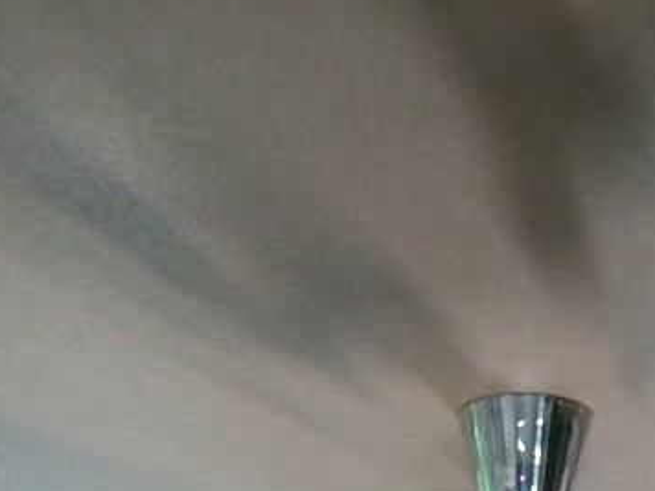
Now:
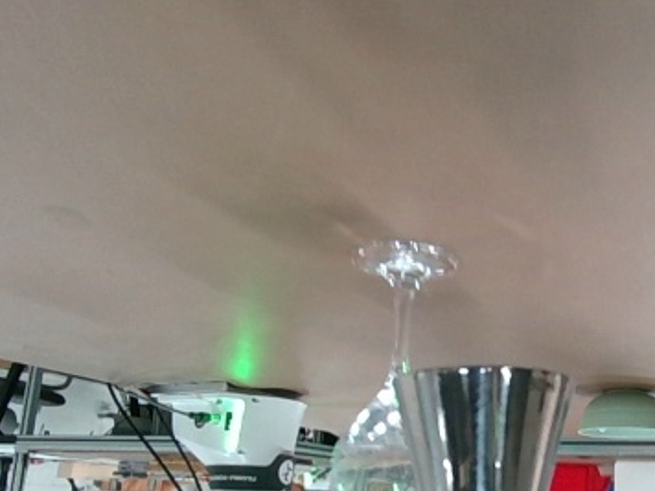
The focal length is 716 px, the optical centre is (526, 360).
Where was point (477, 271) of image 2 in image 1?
out of view
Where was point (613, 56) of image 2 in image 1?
out of view
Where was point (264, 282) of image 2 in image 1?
out of view
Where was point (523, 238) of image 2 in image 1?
out of view
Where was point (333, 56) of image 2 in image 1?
out of view
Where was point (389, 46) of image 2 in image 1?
out of view
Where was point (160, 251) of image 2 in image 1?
out of view
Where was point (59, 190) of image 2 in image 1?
out of view
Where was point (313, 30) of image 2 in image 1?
out of view
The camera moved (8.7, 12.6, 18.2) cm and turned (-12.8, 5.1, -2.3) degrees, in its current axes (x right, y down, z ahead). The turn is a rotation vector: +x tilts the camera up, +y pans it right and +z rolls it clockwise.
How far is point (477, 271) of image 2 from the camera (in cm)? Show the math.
In image 1: out of view, so can't triangulate
Estimated depth ≈ 49.5 cm
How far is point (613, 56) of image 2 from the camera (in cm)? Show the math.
In image 1: out of view, so can't triangulate
Estimated depth ≈ 25.3 cm
